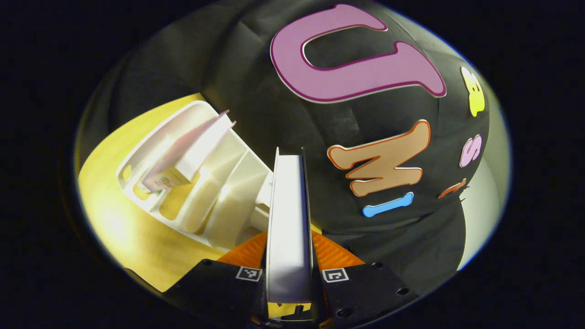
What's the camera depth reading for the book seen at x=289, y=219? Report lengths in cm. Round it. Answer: 12 centimetres
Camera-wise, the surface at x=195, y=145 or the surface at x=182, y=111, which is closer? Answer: the surface at x=195, y=145
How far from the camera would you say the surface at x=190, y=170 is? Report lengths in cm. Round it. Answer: 15 centimetres
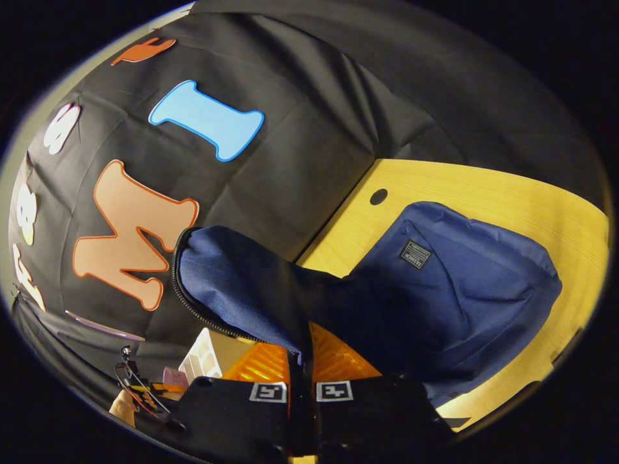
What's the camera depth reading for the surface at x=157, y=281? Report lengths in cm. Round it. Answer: 33 centimetres
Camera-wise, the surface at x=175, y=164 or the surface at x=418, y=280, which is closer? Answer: the surface at x=418, y=280
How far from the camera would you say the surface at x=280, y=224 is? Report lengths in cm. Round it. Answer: 42 centimetres
